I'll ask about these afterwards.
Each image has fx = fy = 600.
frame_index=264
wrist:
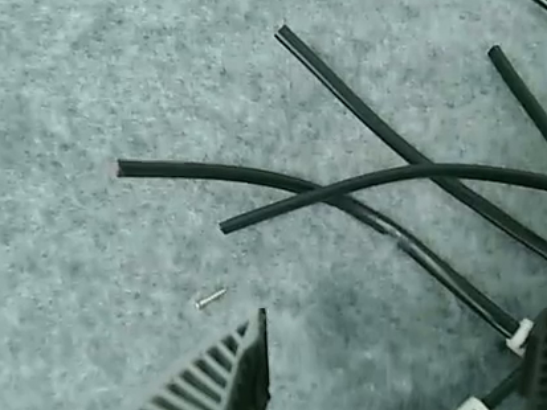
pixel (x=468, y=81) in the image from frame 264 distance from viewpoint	16 cm.
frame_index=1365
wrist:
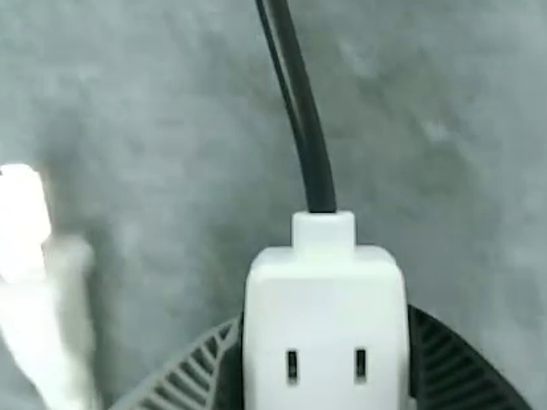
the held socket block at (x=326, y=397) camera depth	9 cm.
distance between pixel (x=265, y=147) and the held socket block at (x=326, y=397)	4 cm.
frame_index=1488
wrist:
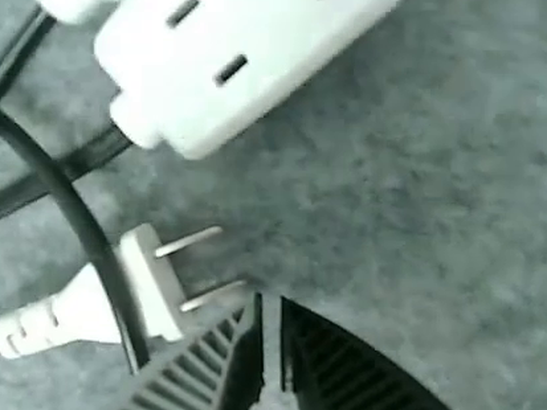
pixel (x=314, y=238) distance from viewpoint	11 cm.
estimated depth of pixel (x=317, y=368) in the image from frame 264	15 cm.
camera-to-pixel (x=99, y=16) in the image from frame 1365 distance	10 cm.
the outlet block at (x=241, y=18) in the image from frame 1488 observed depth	9 cm.
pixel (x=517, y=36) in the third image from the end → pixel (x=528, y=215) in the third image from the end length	5 cm.
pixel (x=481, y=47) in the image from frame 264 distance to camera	16 cm.
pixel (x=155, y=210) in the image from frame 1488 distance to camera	11 cm.
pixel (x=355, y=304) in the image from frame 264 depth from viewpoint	15 cm.
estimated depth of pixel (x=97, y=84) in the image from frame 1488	11 cm.
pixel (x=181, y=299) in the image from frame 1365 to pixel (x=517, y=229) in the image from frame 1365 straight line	6 cm.
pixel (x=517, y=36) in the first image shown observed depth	16 cm.
